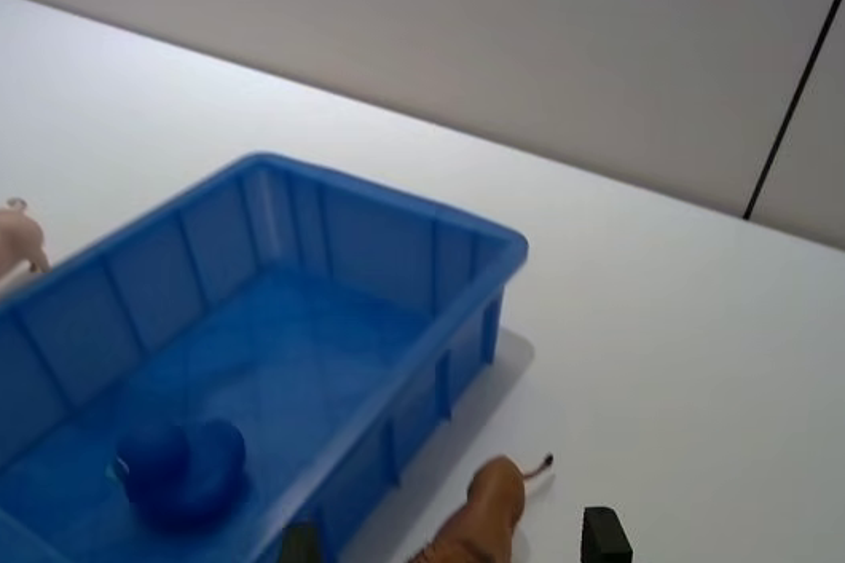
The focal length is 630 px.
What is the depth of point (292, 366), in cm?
34.3
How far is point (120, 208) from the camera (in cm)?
46.5
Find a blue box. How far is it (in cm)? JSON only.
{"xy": [305, 303], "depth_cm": 37.8}
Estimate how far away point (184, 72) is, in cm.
63.6
